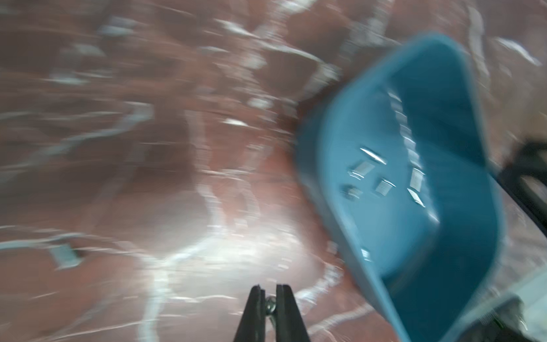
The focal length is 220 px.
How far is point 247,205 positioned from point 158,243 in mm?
72

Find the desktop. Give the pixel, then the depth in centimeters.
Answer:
(125, 177), 15.1 centimeters

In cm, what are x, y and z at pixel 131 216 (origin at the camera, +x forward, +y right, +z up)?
(15.5, -10.1, -3.0)

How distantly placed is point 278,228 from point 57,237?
15.7 cm

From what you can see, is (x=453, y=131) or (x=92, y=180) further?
(x=453, y=131)

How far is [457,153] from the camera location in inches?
9.20

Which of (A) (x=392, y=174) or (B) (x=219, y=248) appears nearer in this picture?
(B) (x=219, y=248)

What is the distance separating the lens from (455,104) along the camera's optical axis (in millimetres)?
211

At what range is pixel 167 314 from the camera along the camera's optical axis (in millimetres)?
172

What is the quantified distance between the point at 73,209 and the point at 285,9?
210 mm

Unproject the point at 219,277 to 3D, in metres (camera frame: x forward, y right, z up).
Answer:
(0.186, -0.045, -0.084)

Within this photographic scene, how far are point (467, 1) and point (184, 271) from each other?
0.432 metres

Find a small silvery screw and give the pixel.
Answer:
[270,305]

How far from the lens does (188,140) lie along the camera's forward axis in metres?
0.166

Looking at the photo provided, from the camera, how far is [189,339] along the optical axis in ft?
0.593

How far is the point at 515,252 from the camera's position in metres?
0.405

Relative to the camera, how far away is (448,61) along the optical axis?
191mm

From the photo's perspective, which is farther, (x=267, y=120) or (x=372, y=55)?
(x=372, y=55)

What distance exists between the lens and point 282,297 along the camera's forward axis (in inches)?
3.30
